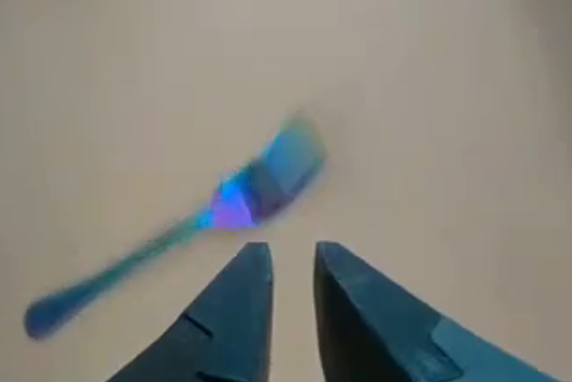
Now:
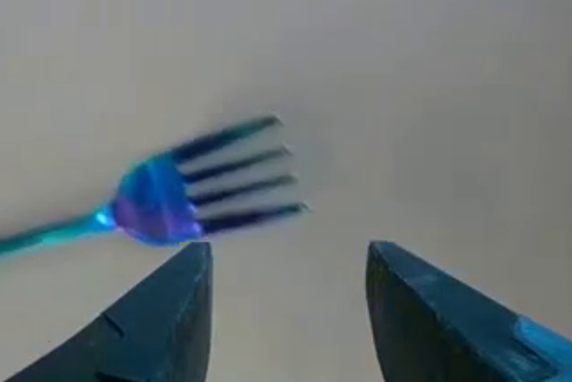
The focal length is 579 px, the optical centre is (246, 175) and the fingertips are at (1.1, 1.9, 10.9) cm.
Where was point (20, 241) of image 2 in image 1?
[148, 253]
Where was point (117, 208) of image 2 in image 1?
[215, 210]
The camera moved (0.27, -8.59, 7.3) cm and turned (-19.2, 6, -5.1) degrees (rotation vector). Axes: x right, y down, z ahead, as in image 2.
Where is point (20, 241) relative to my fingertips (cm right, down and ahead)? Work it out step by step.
Match in image 1: (148, 253)
Lens distortion: small
With the camera's turn undone = (148, 253) rotated by (19.2, -6, 5.1) degrees = (84, 44)
Parallax in y = 44 - 241 = -197 px
Pixels from centre = 44 - 175 = -131 px
Depth = (focal length * move down - pixels from centre * move ahead) / parallax = (579 * (-8.59) - (-131) * 7.3) / (-197) = (-4973.61 - (-956.3)) / (-197) = -4017.31 / (-197) = 20.4 cm
Right of the camera = (x - centre x) * depth / focal length = (20 - 246) * 20.4 / 579 = -8.0 cm
Down from the camera = (y - centre y) * depth / focal length = (241 - 175) * 20.4 / 579 = 2.3 cm
Offset = (right, down, depth) - fingertips = (-8.0, 2.3, 20.4) - (1.1, 1.9, 10.9) = (-9.1, 0.4, 9.5) cm
Would closing now pinch that exact spot? no
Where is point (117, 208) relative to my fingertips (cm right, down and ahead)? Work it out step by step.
Match in image 1: (215, 210)
Lens distortion: small
With the camera's turn undone = (215, 210) rotated by (19.2, -6, 5.1) degrees = (157, 5)
Parallax in y = 5 - 208 = -203 px
Pixels from centre = 5 - 175 = -170 px
Depth = (focal length * move down - pixels from centre * move ahead) / parallax = (579 * (-8.59) - (-170) * 7.3) / (-203) = (-4973.61 - (-1241)) / (-203) = -3732.61 / (-203) = 18.4 cm
Right of the camera = (x - centre x) * depth / focal length = (117 - 246) * 18.4 / 579 = -4.1 cm
Down from the camera = (y - centre y) * depth / focal length = (208 - 175) * 18.4 / 579 = 1.0 cm
Offset = (right, down, depth) - fingertips = (-4.1, 1.0, 18.4) - (1.1, 1.9, 10.9) = (-5.2, -0.9, 7.5) cm
Would closing now pinch that exact spot? no
